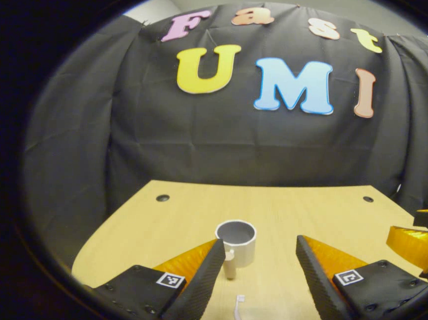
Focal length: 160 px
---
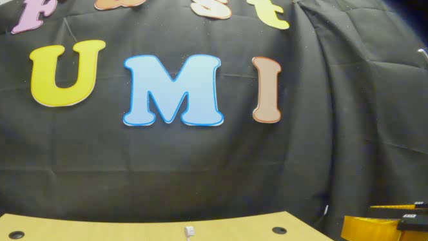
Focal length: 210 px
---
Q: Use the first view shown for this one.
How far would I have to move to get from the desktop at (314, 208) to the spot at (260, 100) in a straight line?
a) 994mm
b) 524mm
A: b)
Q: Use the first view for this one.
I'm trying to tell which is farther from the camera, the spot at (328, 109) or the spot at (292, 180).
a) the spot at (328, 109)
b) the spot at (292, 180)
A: b)
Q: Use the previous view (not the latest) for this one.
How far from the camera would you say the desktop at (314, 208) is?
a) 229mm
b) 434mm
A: b)
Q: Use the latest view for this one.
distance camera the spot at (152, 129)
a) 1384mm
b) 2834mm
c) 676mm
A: c)
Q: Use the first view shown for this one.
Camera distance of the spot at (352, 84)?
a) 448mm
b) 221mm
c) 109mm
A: a)
